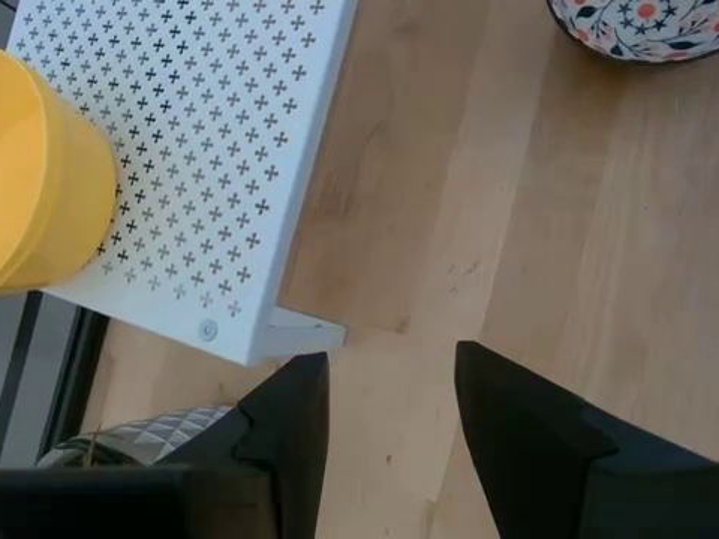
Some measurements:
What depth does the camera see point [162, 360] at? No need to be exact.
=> 38 cm from the camera.
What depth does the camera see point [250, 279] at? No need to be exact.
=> 22 cm from the camera.
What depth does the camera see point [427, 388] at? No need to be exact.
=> 32 cm from the camera.
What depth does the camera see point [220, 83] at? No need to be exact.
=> 24 cm from the camera.
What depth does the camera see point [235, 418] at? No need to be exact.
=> 7 cm from the camera.
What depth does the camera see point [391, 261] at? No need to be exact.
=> 34 cm from the camera.
